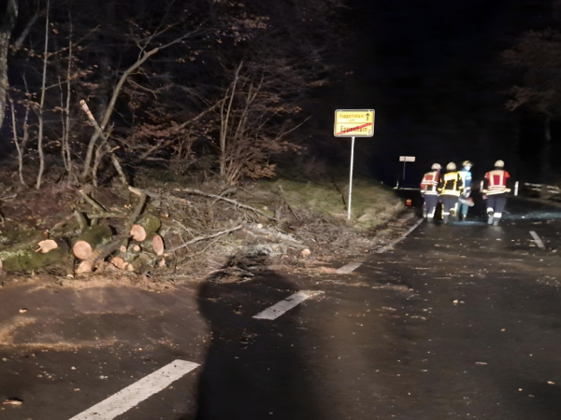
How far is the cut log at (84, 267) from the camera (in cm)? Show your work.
Edges: (77, 267), (93, 267)
Physical size ≈ 23.2 cm
Size in the image = 93 - 77 = 16 px
Focal length ≈ 550 px
Depth = focal length * physical size / size in the image = 550 * 23.2 / 16 = 797.5 cm
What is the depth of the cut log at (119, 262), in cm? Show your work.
Edges: (111, 258), (126, 266)
Physical size ≈ 25.9 cm
Size in the image = sqrt((126 - 111)^2 + (266 - 258)^2) = 17 px
Depth = focal length * physical size / size in the image = 550 * 25.9 / 17 = 837.9 cm
